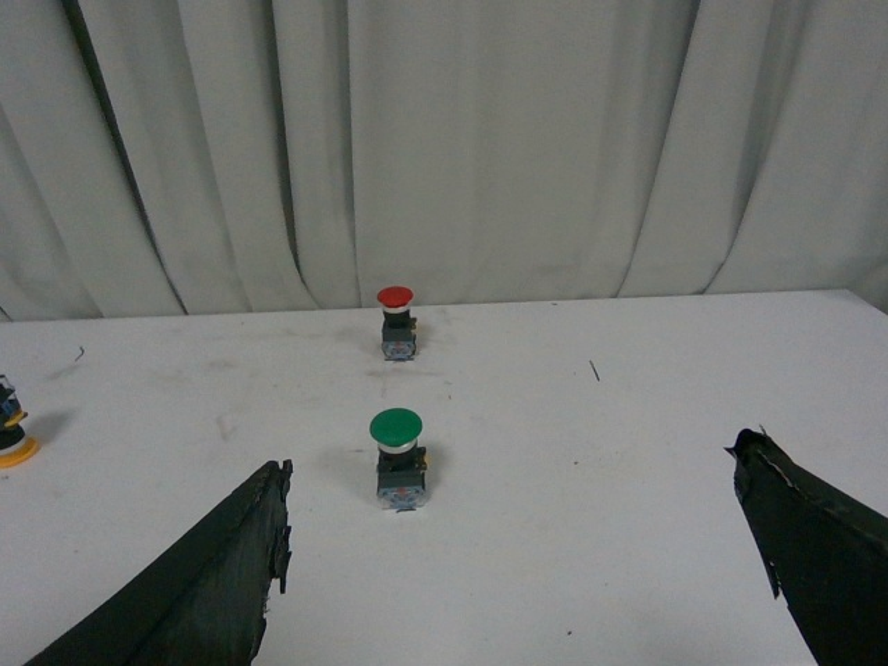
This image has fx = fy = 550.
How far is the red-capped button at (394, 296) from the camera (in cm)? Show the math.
Real span ~ 3.7 cm
Endpoints: (378, 296), (412, 296)
Apparent span = 412 - 378 = 34 px
Depth = focal length * real span / apparent span = 550 * 3.7 / 34 = 59.9 cm
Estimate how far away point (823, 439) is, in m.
0.484
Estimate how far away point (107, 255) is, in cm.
65.7
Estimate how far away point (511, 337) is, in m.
0.646
